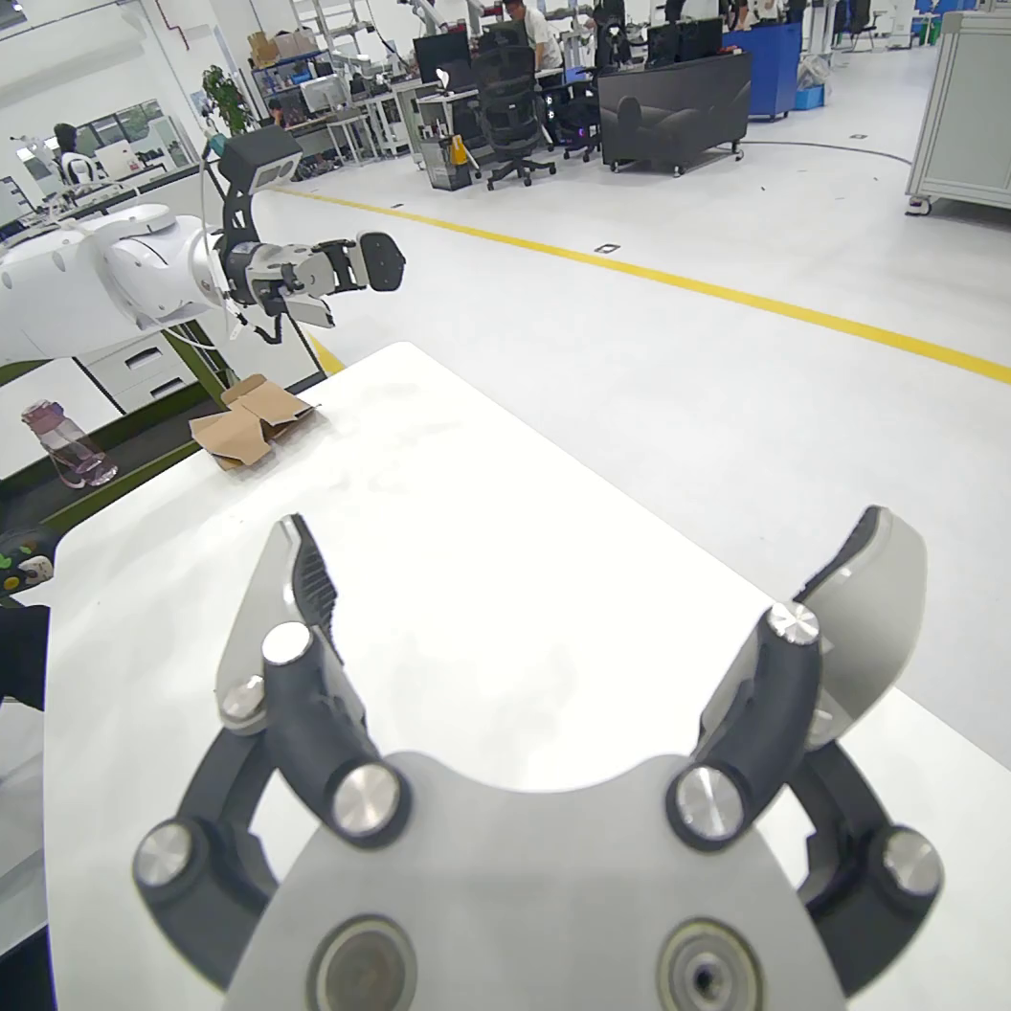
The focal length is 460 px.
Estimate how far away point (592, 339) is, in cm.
177.3
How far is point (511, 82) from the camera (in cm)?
250.1
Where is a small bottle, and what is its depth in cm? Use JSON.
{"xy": [82, 464], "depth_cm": 85.9}
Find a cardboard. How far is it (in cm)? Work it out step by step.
Pixel: (261, 412)
Edges: (211, 454), (281, 388)
Apparent size = √((281 - 211)² + (454 - 388)²) = 96 px
Actual size ≈ 13.6 cm
Depth = focal length · actual size / apparent size = 460 · 13.6 / 96 = 65.2 cm
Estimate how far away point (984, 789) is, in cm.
25.5
